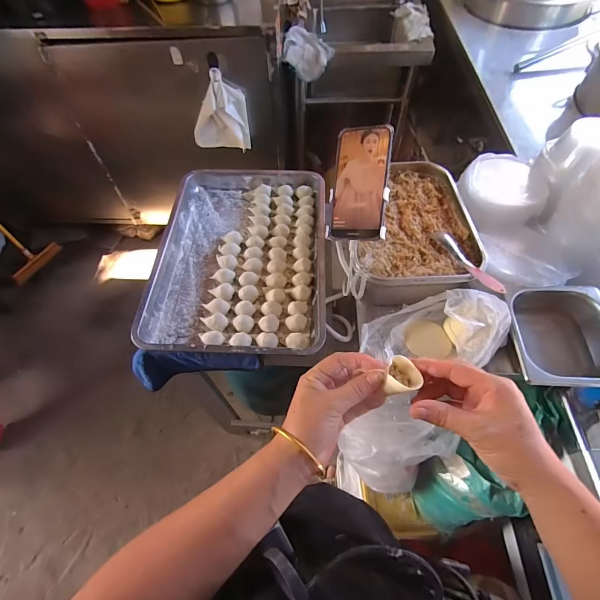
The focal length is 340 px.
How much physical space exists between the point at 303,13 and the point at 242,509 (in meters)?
1.718

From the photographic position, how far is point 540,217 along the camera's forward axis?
2.251ft

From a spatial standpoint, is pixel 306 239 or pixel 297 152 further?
pixel 297 152

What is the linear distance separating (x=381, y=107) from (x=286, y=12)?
21.47 inches

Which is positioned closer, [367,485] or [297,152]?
[367,485]

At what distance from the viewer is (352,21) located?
1.499 m

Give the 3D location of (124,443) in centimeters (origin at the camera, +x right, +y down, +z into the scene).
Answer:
(-64.8, 53.0, 122.1)

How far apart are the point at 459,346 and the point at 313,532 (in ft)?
1.237

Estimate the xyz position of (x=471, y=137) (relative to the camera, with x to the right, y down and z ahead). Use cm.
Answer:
(66.1, -62.5, 138.2)

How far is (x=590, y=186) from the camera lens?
56.9 cm

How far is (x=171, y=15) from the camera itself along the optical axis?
117.6 cm

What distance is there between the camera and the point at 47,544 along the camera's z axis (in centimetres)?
104.5

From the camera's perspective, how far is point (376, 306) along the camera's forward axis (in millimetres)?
652

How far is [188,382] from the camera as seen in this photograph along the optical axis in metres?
1.318

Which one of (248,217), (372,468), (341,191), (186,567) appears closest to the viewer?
(186,567)

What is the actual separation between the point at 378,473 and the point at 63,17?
1666mm

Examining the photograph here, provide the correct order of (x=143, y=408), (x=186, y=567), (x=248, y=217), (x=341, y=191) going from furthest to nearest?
(x=143, y=408), (x=248, y=217), (x=341, y=191), (x=186, y=567)

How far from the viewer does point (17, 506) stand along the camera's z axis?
1068mm

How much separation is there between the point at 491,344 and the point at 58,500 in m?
1.416

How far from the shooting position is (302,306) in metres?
0.661

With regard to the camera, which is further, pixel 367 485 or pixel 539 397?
pixel 367 485

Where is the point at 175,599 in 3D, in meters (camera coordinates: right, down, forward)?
(-0.095, 0.228, 0.248)

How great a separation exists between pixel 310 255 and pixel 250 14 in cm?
113.1
